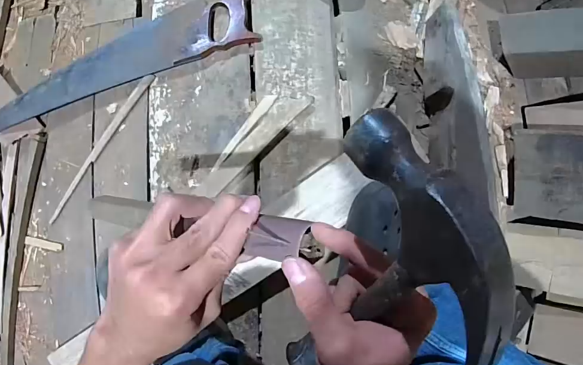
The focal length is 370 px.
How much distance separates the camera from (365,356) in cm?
19.2

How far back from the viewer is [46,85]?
55.2 cm

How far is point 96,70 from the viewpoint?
1.863 feet

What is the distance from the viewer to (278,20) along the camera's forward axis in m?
0.60

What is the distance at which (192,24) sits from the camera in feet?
1.86

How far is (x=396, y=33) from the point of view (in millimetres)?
589
